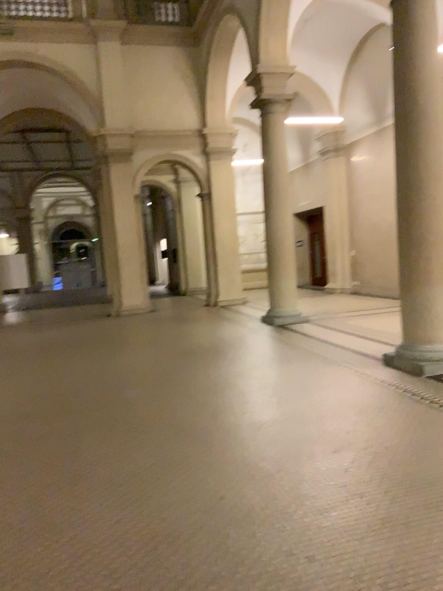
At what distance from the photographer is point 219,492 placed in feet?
9.57

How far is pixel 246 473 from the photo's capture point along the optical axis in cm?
314

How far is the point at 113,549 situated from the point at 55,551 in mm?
287

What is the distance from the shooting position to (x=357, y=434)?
144 inches

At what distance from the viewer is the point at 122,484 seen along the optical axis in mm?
3080

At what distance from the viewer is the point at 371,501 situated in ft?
8.85

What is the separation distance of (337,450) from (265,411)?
1012 millimetres

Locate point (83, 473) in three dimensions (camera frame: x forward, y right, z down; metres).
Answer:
(3.28, -0.92, 1.23)

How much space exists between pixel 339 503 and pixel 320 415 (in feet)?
4.68

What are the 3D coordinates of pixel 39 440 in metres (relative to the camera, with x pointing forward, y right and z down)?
(3.92, -1.45, 1.21)

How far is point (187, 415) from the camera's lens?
4.33 meters

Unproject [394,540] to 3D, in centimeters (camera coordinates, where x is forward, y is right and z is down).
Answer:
(234, 83, 120)

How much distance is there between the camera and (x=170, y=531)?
2.54m

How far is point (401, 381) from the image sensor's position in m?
4.87

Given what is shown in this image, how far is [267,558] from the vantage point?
227cm
